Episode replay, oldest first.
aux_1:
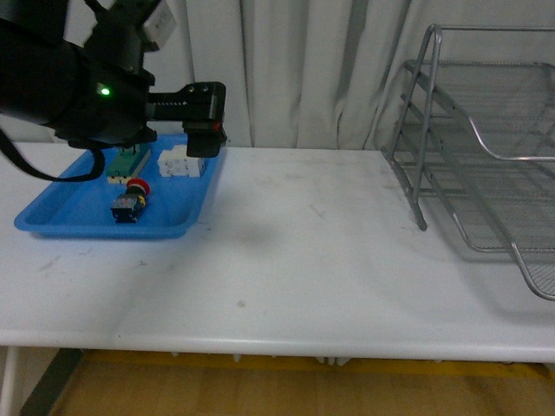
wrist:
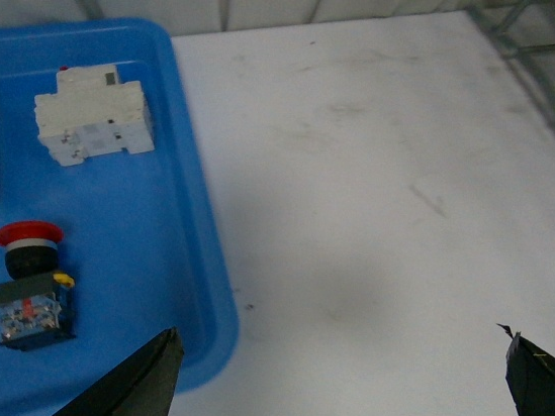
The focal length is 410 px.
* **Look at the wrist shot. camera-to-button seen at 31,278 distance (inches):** 9.5
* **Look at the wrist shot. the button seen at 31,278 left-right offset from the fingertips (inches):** left 6.8
